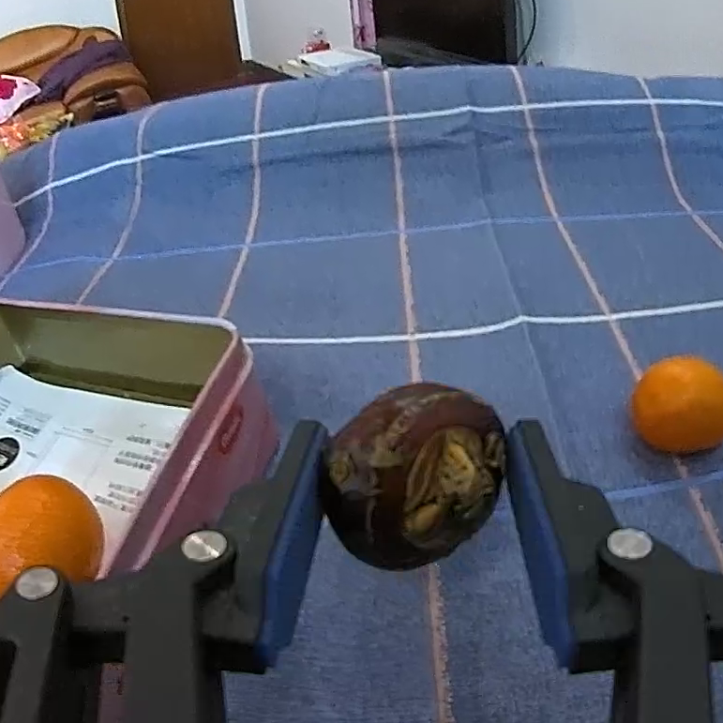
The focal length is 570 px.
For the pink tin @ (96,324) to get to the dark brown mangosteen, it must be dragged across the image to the right.
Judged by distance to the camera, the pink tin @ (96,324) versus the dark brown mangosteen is farther.
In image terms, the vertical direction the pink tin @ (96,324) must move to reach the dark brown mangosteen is down.
